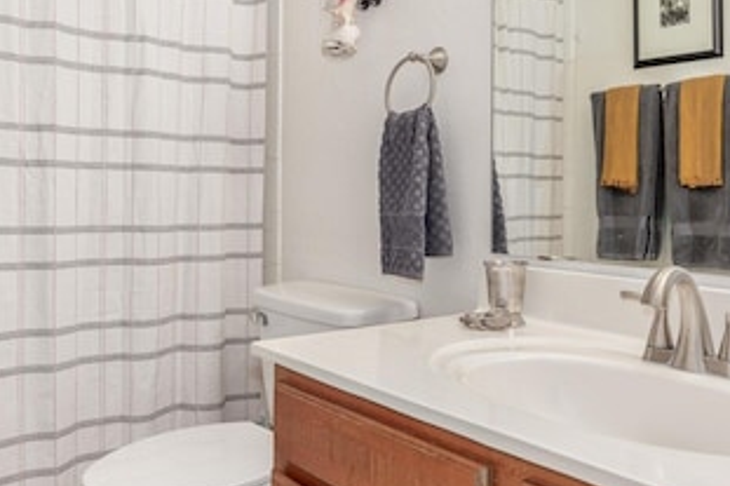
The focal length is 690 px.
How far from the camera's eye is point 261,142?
6.55 feet

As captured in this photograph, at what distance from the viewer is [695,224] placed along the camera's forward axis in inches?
47.0

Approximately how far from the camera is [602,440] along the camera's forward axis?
0.77 meters

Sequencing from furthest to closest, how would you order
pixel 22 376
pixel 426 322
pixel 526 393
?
pixel 22 376
pixel 426 322
pixel 526 393

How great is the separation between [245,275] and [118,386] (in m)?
0.46

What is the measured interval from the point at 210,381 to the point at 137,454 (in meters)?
0.50

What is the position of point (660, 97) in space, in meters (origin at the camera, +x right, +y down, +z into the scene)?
(0.51, -0.26, 1.22)

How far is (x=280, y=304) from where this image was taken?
1.66 m

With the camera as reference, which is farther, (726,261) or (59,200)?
(59,200)

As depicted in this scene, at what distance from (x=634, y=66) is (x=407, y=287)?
0.70m

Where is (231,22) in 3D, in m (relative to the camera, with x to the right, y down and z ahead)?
(-0.39, -0.64, 1.92)

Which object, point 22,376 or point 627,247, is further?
point 22,376

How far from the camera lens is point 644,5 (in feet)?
3.99

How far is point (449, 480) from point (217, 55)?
4.68 ft

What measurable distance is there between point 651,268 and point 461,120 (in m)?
0.51

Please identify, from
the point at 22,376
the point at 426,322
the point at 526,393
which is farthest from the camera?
the point at 22,376

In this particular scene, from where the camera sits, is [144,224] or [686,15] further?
[144,224]

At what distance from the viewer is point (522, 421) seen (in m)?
0.82

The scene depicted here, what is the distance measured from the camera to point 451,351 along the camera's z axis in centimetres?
116

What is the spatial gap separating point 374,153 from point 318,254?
348 millimetres

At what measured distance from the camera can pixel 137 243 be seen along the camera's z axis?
1.80 meters

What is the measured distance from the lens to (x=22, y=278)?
5.29 ft

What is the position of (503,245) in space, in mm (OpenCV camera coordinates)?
(282, 1, 1454)
